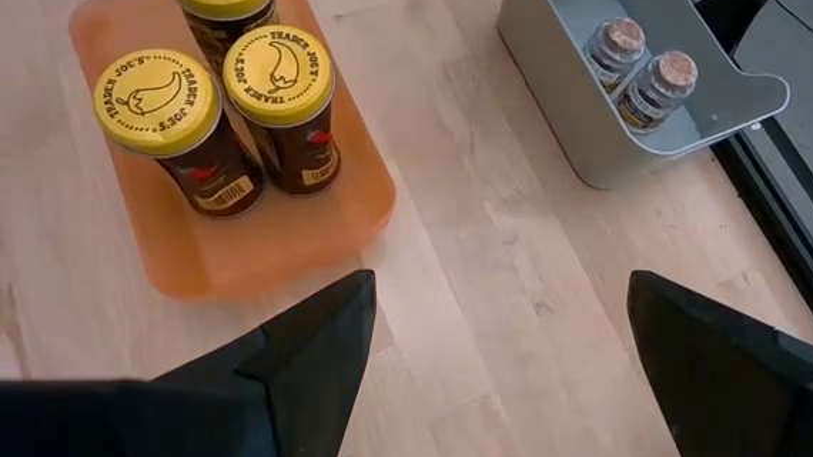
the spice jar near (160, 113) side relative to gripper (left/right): Left.
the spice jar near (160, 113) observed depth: 20 centimeters.
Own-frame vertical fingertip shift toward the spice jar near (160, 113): Up.
